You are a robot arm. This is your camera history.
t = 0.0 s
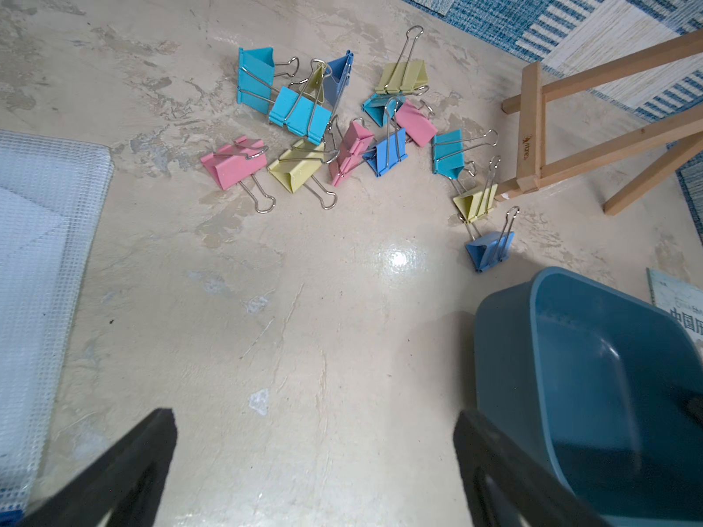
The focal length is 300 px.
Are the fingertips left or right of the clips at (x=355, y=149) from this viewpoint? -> Left
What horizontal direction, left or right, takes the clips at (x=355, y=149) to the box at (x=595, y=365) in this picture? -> Right
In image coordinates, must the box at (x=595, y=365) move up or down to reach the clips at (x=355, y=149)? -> Up
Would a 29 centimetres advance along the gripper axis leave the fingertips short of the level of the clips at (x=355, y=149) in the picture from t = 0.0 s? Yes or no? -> No
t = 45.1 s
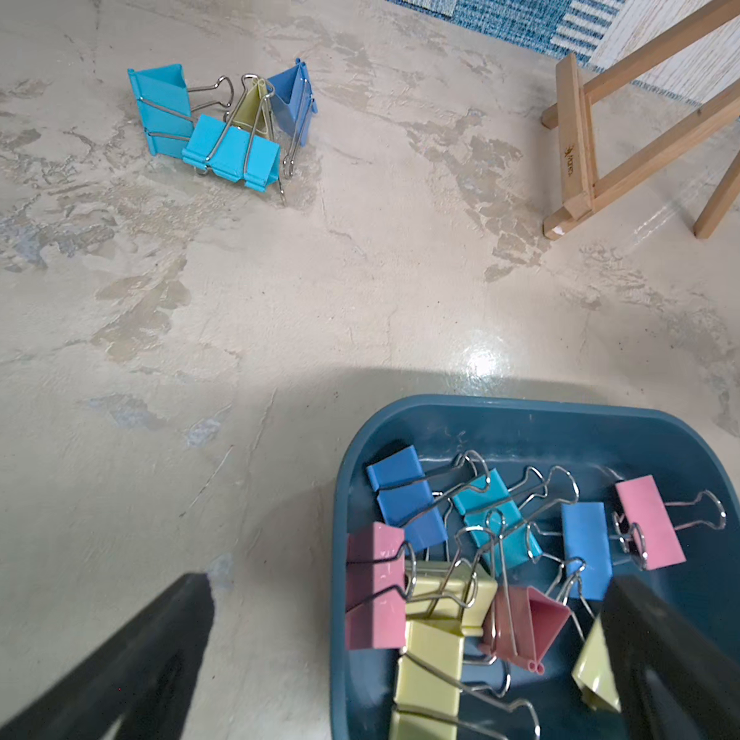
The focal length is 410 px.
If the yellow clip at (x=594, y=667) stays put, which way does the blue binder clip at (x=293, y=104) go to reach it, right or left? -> Right
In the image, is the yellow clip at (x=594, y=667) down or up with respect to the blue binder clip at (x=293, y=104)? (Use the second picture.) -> Down
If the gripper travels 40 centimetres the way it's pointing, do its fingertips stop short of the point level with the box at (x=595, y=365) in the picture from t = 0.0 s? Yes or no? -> No
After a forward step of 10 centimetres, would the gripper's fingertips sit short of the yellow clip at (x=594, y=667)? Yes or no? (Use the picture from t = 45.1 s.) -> No
